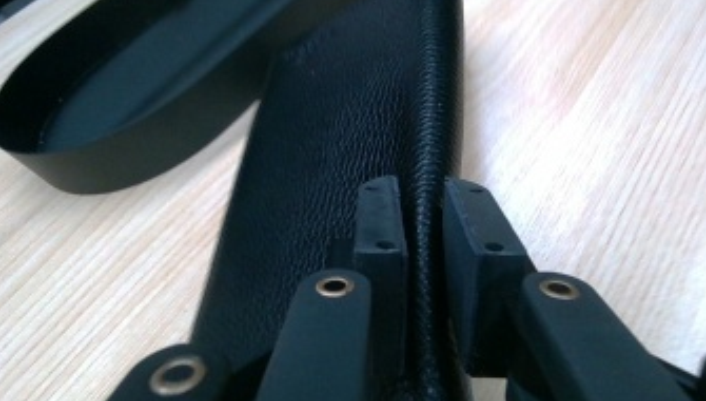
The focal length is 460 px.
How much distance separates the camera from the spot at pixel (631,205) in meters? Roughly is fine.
Maybe 0.14 meters.
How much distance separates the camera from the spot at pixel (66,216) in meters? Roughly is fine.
Maybe 0.23 meters.
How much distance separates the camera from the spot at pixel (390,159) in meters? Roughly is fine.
Maybe 0.14 meters.
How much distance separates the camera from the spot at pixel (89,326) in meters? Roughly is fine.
Maybe 0.18 meters.
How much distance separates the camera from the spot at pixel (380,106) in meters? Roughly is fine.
Maybe 0.16 meters.
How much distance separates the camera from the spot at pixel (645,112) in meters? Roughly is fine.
Maybe 0.16 meters.
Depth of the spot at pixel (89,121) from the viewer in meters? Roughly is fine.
Depth: 0.28 meters.
